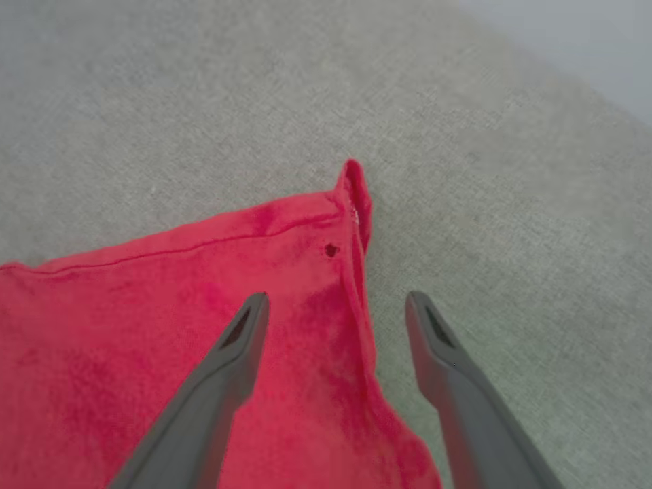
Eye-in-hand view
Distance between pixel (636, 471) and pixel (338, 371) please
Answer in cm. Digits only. 13.6
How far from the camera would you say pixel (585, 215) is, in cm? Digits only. 16.8
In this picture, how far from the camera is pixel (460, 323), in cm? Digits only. 15.2
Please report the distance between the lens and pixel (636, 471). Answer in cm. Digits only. 13.8
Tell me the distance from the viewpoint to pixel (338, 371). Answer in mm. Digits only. 142
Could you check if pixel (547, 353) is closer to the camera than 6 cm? no
